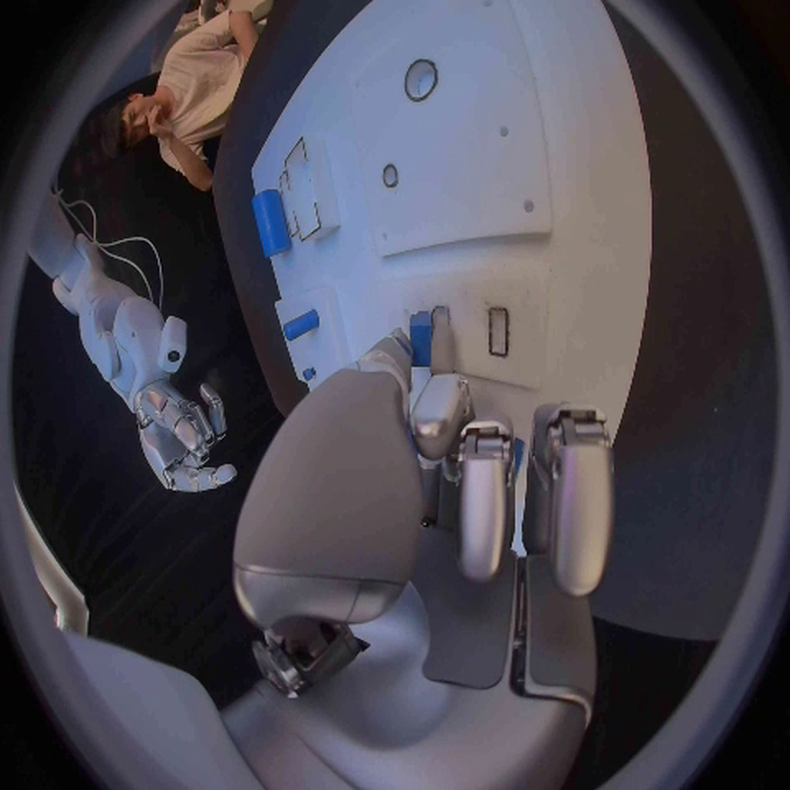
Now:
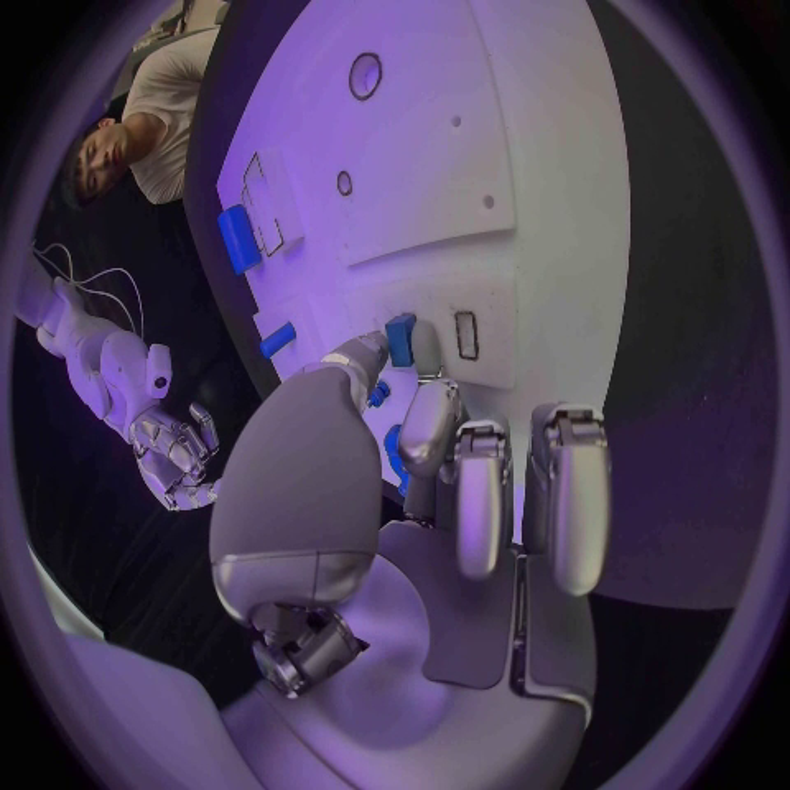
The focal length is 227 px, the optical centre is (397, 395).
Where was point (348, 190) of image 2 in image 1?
[393, 182]
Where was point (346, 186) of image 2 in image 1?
[391, 179]
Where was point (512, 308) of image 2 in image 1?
[543, 308]
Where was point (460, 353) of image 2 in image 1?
[490, 349]
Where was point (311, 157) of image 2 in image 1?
[357, 148]
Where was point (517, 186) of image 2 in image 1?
[553, 196]
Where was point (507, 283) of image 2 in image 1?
[540, 284]
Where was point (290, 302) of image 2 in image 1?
[317, 290]
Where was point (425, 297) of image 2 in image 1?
[460, 291]
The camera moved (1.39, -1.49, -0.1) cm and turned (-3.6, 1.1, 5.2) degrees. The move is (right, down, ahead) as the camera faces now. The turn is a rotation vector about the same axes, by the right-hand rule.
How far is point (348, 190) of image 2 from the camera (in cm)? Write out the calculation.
Match in image 1: (393, 182)
Lens distortion: too large to triangulate
Estimated depth ≈ 10.8 cm
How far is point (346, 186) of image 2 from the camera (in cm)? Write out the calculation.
Match in image 1: (391, 179)
Lens distortion: too large to triangulate
Estimated depth ≈ 10.8 cm
